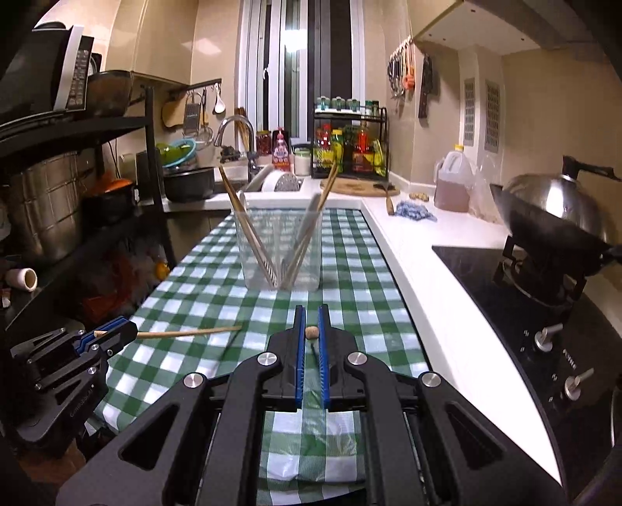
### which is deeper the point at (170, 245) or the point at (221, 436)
point at (170, 245)

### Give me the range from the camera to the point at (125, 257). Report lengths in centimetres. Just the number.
75.0

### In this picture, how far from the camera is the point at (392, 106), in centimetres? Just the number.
100.7

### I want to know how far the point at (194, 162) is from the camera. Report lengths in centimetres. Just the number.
124.4

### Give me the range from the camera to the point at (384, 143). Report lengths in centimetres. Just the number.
111.0

